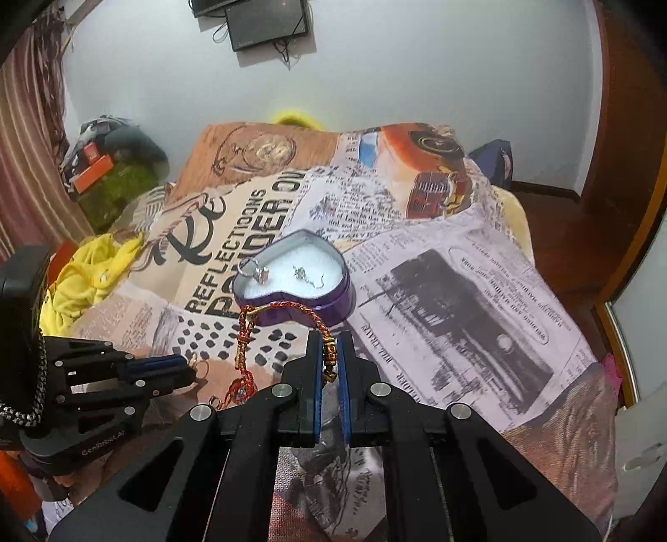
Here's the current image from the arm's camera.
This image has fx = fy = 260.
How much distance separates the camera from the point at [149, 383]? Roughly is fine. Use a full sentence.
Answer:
The camera depth at the point at [149, 383] is 0.13 m.
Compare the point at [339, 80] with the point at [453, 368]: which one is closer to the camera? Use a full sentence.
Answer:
From the camera's viewpoint, the closer of the point at [339, 80] and the point at [453, 368] is the point at [453, 368].
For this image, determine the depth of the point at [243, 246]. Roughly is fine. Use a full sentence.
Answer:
The point at [243, 246] has a depth from the camera of 0.30 m.
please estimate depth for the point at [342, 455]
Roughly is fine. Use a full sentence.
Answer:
Looking through the camera, the point at [342, 455] is about 0.13 m away.
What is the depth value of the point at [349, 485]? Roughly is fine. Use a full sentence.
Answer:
The distance from the camera to the point at [349, 485] is 0.11 m.
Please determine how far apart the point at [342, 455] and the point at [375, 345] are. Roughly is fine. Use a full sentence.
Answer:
Measured in 3D, the distance from the point at [342, 455] to the point at [375, 345] is 0.08 m.
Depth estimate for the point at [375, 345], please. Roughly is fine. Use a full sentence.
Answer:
The camera's distance to the point at [375, 345] comes out to 0.18 m.
